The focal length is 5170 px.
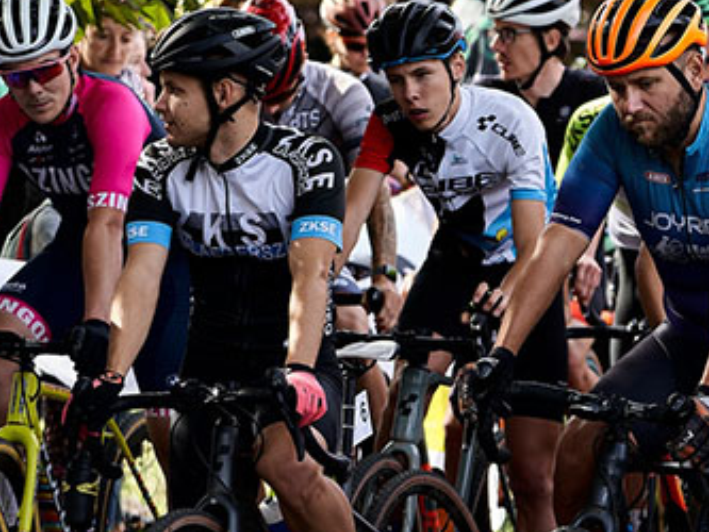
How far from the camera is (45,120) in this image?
1673 centimetres

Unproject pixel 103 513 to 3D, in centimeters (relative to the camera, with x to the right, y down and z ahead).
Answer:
(-84, 83, 1724)

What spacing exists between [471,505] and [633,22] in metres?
3.55

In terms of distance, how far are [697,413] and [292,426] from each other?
1259mm

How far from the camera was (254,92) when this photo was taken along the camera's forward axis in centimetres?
1392

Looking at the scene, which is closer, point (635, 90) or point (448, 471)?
point (635, 90)

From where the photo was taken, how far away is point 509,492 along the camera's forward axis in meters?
17.7

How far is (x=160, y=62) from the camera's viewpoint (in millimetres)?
13619

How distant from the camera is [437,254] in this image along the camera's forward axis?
1753 centimetres

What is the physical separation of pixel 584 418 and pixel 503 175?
389cm

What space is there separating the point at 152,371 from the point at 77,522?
0.57 m

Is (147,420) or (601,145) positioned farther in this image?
(147,420)

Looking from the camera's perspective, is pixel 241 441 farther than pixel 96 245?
No

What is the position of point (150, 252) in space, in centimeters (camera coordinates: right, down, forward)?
(-55, -4, 1390)

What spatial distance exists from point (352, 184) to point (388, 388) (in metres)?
2.75

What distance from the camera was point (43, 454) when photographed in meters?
16.6

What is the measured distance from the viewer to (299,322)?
13.5 m

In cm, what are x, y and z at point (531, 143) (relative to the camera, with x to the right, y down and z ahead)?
(58, -40, 1701)

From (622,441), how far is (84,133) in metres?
4.06

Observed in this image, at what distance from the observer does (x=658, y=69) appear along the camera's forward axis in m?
13.2

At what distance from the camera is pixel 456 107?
1702 centimetres
